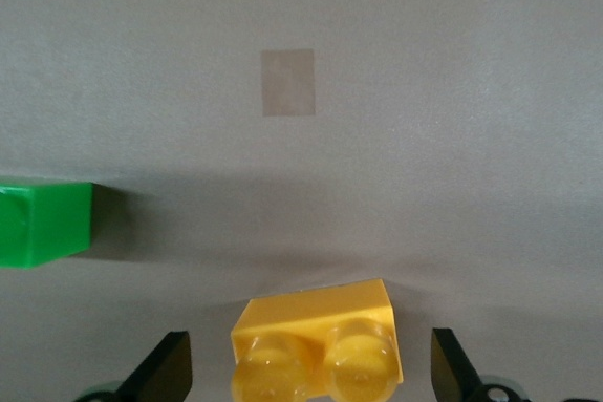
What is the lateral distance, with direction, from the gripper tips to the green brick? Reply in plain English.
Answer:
10.2 cm left, approximately.
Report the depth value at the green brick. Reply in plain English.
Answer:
The depth is 15.4 cm.
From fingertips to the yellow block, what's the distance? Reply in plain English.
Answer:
That's about 1.4 cm.
